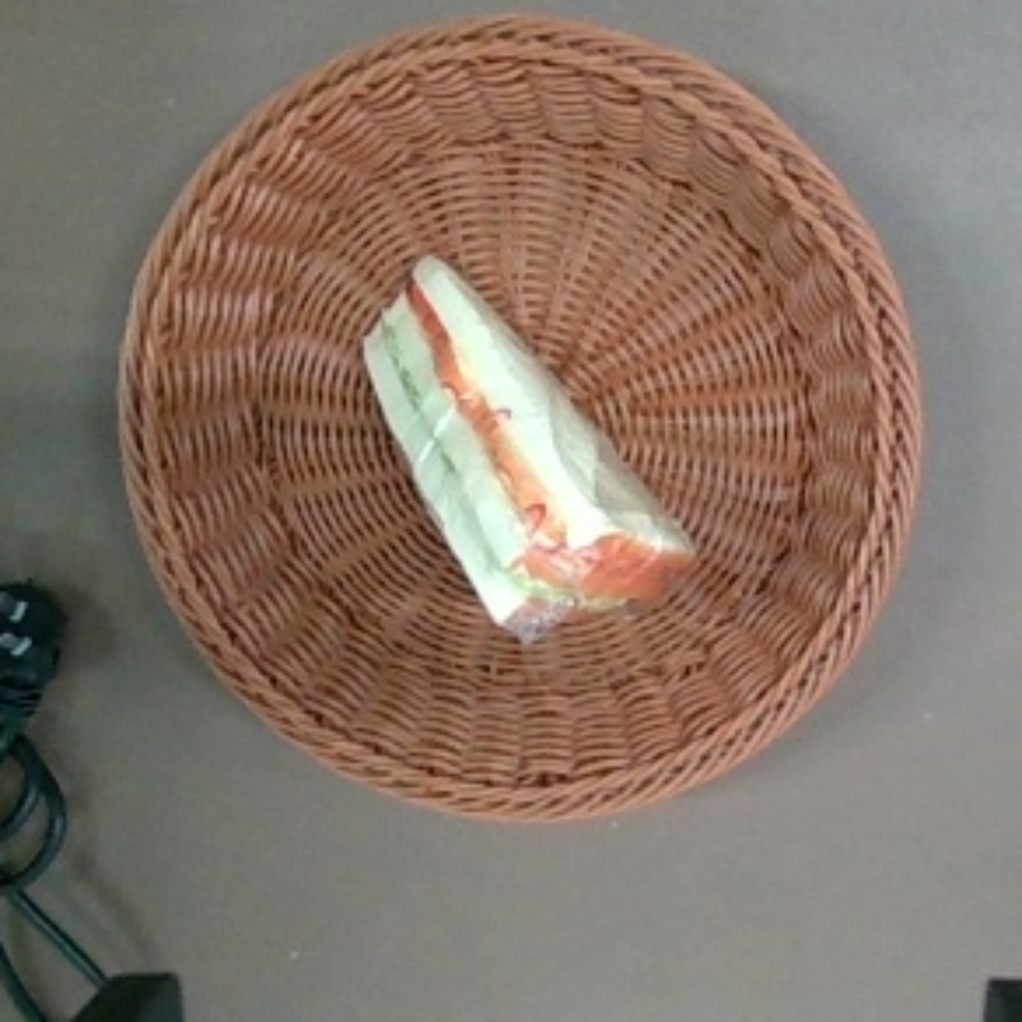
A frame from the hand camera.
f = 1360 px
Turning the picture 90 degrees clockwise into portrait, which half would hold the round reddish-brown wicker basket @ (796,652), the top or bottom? Bottom.
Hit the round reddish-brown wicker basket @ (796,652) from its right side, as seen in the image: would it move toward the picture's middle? Yes.
